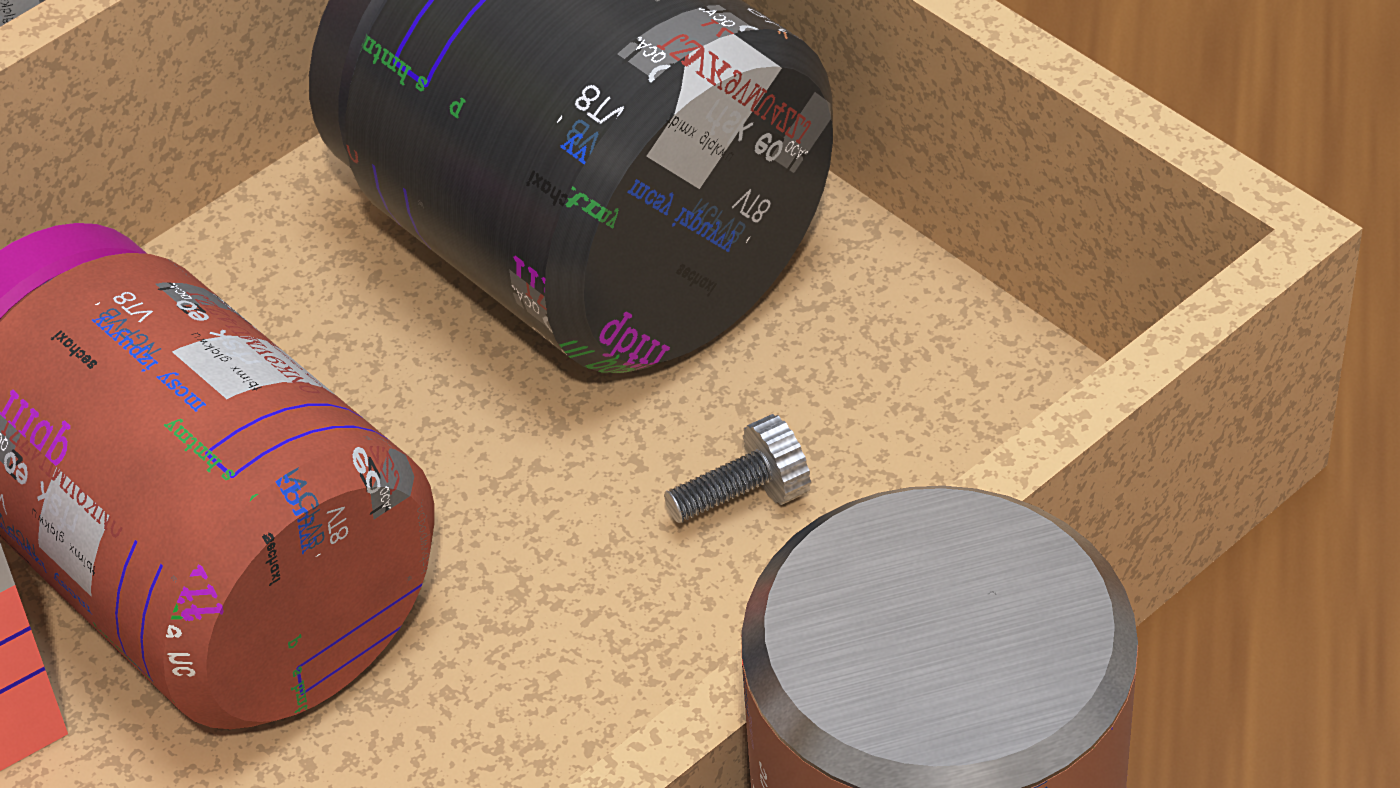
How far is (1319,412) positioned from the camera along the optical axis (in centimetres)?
66.7

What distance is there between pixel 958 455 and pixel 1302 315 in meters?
0.09

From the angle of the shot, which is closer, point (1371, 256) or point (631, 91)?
point (631, 91)

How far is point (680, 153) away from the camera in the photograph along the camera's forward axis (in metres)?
0.66

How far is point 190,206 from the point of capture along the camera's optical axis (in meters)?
0.75

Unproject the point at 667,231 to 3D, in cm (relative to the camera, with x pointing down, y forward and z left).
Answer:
(-3.6, 67.3, 0.7)

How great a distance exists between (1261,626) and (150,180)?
0.28 m

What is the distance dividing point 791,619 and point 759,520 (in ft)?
0.56

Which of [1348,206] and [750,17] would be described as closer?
[750,17]

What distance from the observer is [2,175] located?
0.70m

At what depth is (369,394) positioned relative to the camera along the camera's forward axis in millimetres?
712

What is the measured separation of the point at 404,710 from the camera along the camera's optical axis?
0.65 metres

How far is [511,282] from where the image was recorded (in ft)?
2.21

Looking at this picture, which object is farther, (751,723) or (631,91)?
(631,91)

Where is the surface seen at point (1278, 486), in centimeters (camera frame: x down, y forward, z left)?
(2.0, 67.3, -12.7)

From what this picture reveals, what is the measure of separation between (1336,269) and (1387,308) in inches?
3.53

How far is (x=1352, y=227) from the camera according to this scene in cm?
63.1
